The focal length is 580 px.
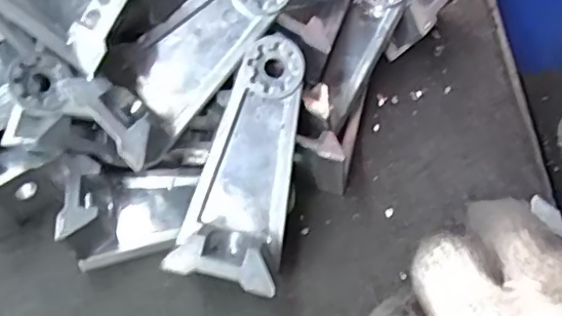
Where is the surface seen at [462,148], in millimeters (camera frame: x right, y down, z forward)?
(86, -5, 274)

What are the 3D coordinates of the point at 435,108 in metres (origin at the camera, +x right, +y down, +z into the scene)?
(0.077, -0.025, 0.288)

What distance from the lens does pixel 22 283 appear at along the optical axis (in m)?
0.247

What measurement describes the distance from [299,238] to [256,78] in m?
0.072

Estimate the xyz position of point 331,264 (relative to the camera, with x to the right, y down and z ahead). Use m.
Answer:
(0.022, 0.045, 0.246)

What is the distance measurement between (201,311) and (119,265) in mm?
43

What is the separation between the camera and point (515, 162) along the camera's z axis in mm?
267

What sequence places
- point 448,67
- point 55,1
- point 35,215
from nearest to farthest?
point 55,1 < point 35,215 < point 448,67

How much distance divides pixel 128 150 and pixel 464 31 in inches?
7.74

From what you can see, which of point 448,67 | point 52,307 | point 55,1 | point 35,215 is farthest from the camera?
point 448,67

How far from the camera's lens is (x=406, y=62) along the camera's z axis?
303 millimetres

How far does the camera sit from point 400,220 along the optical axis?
255mm

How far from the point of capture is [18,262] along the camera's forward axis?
253mm

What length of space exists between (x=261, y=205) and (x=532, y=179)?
126mm

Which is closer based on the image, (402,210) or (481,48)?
(402,210)

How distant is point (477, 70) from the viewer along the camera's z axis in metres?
0.300

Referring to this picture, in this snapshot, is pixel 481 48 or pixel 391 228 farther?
pixel 481 48

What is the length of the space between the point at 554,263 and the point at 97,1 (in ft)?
0.599

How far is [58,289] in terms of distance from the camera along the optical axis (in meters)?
0.245

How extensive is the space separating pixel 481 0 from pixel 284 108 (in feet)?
0.526

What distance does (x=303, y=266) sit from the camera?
24.6cm

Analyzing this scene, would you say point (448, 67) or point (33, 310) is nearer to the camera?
point (33, 310)

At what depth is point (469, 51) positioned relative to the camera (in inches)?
12.11
